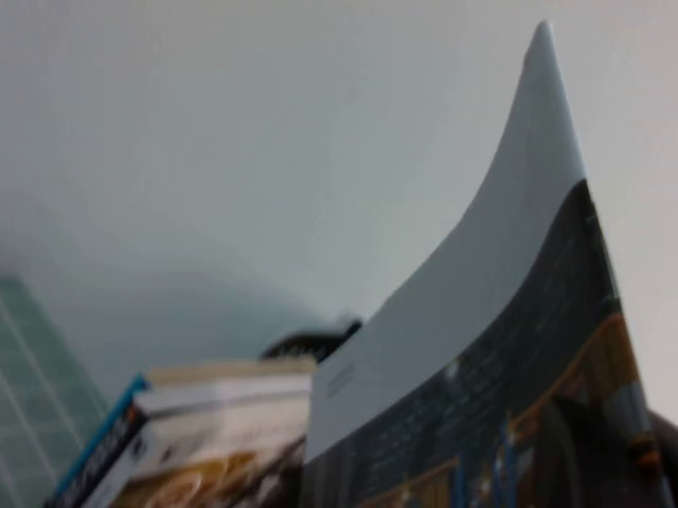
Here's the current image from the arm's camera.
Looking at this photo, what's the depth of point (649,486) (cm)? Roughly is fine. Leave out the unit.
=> 8
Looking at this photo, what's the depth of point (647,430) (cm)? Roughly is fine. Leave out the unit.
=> 10
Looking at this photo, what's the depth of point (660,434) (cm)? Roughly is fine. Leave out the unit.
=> 10
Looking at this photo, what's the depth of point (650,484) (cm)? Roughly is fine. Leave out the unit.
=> 9
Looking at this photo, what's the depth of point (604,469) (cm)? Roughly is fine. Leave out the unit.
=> 9
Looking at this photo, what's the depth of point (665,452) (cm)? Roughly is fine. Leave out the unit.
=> 9
